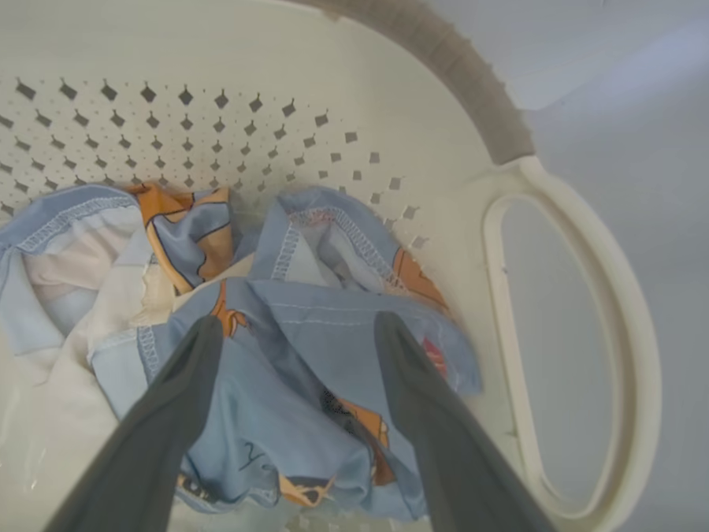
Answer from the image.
What's the camera depth reading for pixel [44, 460]?
6.8 in.
As seen in the photo, which lies farther from the camera: pixel [154, 422] or the basket at [42, 139]? (Use "NOT_FOUND" if it's out of view.)
The basket at [42, 139].
